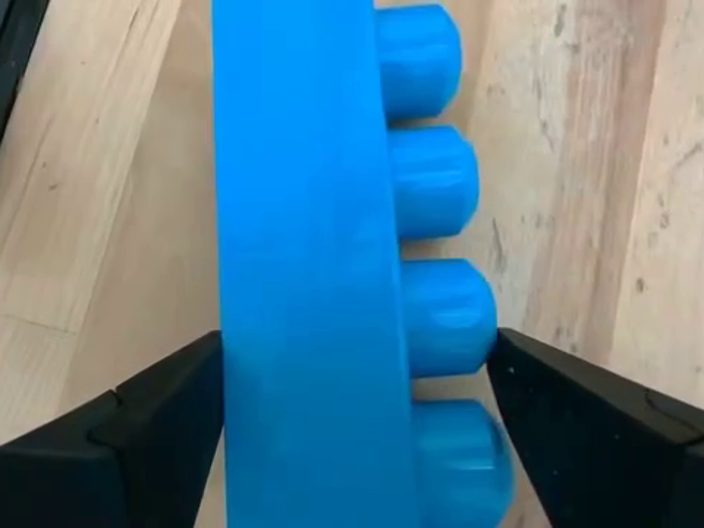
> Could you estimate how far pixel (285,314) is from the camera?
3.7 inches
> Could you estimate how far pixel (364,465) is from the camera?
3.6 inches
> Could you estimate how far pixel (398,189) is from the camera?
4.2 inches
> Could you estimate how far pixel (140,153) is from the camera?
5.2 inches
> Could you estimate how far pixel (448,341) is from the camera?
3.9 inches
